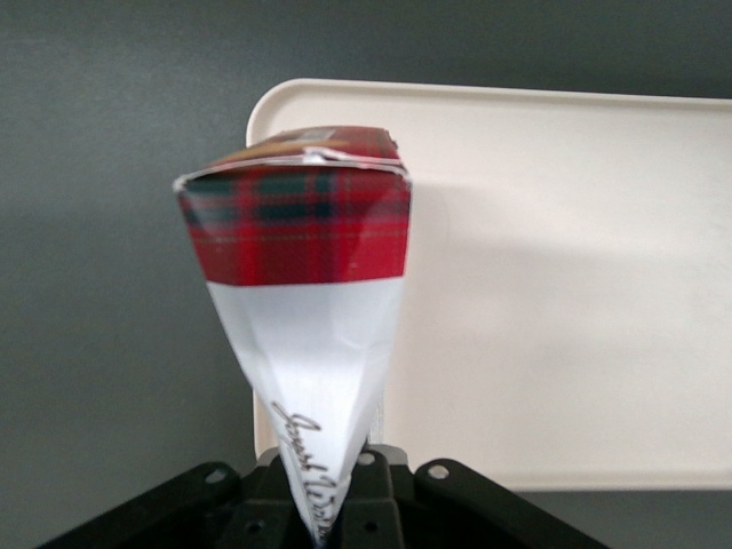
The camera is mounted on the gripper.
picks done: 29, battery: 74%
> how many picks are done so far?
29 picks
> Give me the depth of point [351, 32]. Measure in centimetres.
25.7 centimeters
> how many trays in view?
one
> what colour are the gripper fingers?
black
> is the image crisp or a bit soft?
It's a bit soft and grainy, with no really crisp detail.
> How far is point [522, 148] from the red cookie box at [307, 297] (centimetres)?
22.6 centimeters
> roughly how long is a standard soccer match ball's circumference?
A size 5 soccer ball is about 68 to 70 cm around.
